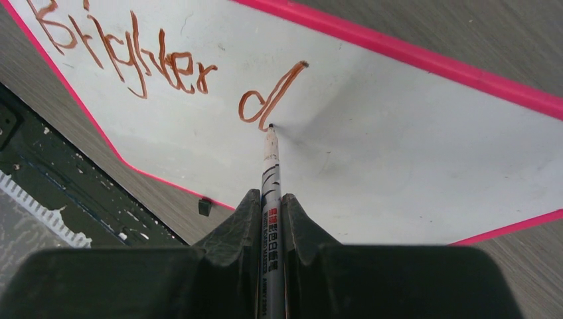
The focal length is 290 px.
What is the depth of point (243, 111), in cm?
17.8
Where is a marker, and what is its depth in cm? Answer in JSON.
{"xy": [272, 280], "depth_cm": 10.7}
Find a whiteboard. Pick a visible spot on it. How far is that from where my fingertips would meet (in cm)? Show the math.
Where the fingertips would meet: pixel (272, 198), depth ≈ 14.9 cm
Whiteboard: pixel (423, 162), depth ≈ 15.7 cm
Forward = object depth - fingertip depth = 15.7 - 14.9 = 0.8 cm
Right of the fingertips ≈ 8.3 cm
Down from the fingertips ≈ -1.8 cm
Total distance = √(forward² + right² + down²) = √(0.8² + 8.3² + (-1.8)²) = 8.5 cm
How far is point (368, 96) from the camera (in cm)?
13.1
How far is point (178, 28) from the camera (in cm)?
13.9
